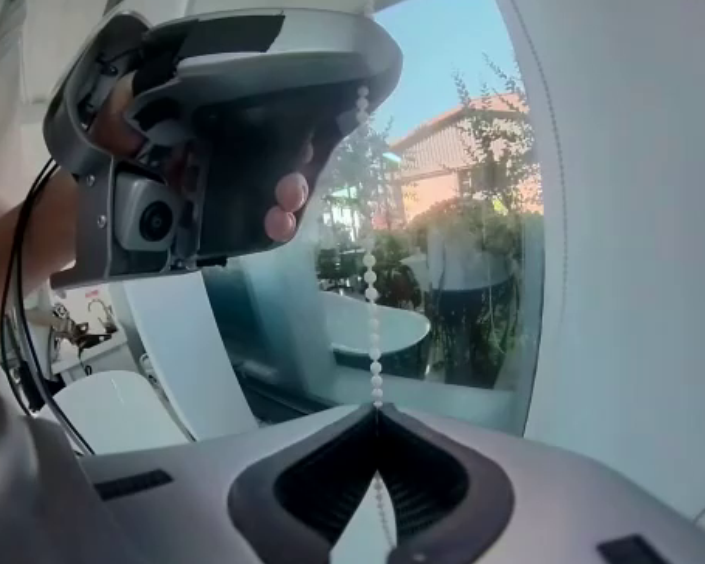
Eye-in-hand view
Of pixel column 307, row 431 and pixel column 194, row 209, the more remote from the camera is pixel column 194, row 209.
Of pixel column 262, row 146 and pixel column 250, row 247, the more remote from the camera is pixel column 250, row 247.
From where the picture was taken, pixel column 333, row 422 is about 8.6cm away.
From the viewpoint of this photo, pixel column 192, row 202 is 10.2cm away.
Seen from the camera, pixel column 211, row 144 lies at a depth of 9.2cm.
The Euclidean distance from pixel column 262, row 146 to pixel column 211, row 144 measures 2.5cm.
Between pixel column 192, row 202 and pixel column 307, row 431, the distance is 11.4cm.
